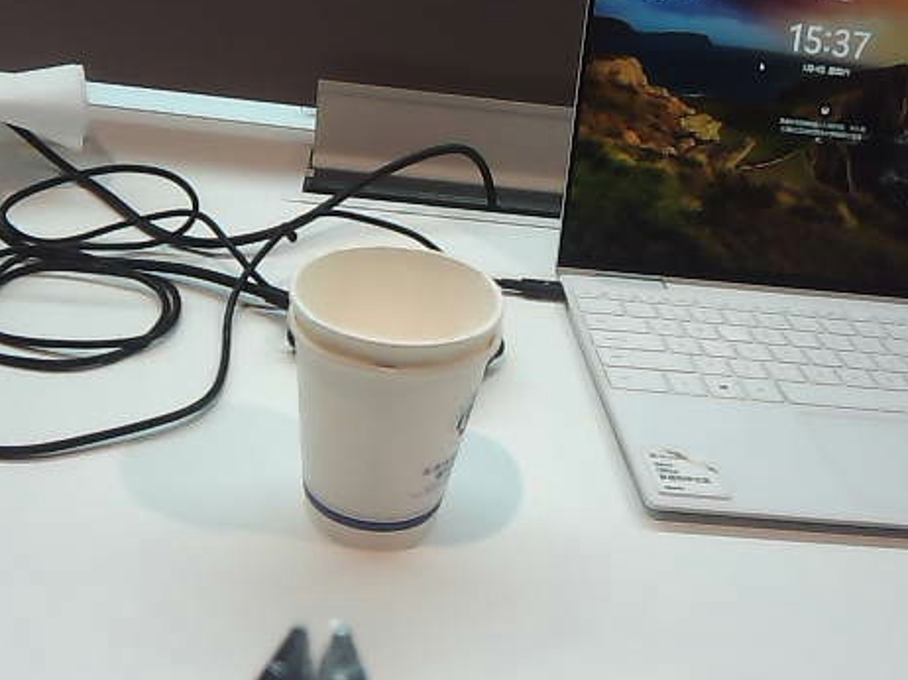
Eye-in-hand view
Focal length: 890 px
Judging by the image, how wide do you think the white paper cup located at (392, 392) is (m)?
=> 0.060 m
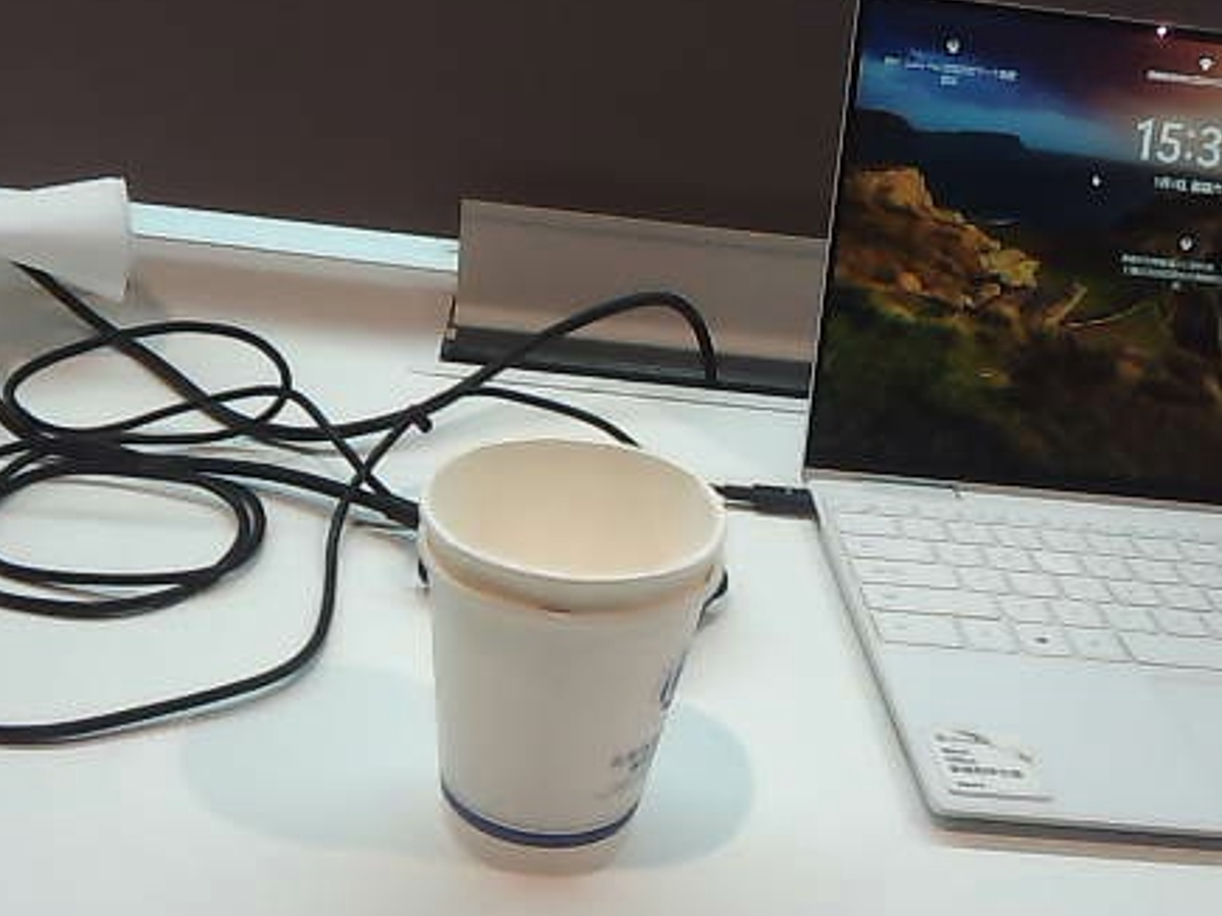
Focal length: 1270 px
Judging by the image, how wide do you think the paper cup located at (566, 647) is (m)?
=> 0.060 m
